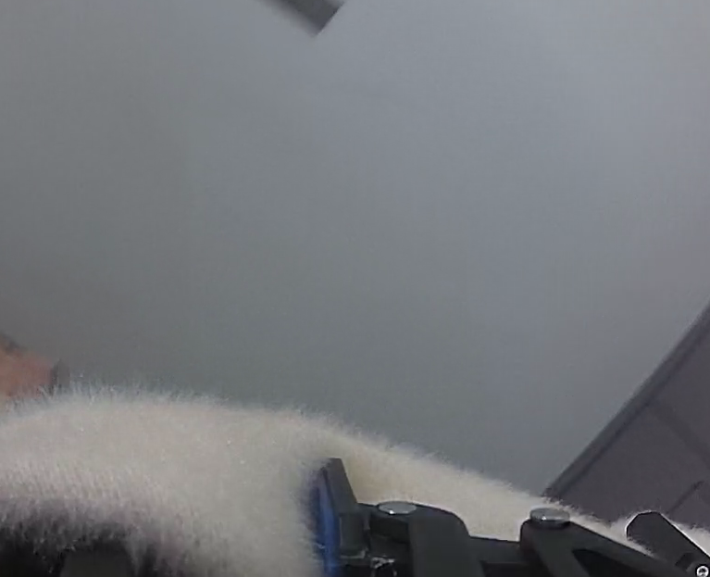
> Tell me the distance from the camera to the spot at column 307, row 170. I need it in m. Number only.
1.61
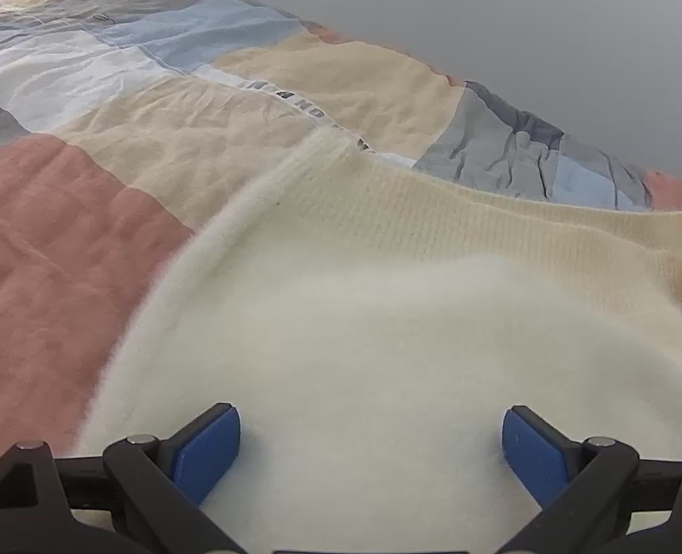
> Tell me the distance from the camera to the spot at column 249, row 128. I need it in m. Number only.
0.38
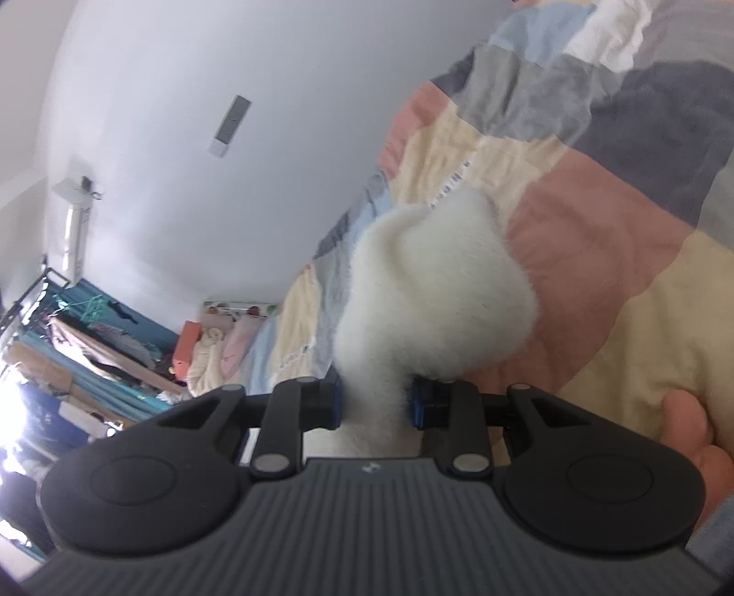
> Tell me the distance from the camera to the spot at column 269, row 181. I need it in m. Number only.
1.68
